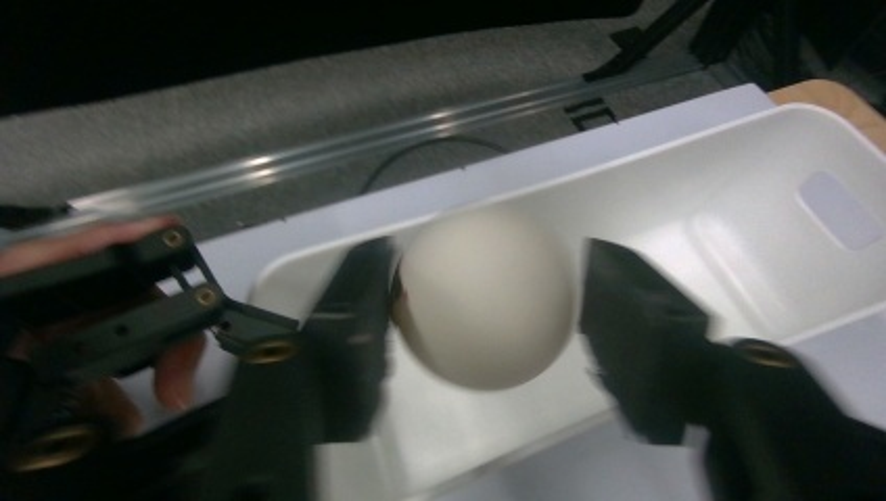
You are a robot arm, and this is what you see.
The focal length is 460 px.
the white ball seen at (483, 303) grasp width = 36 millimeters
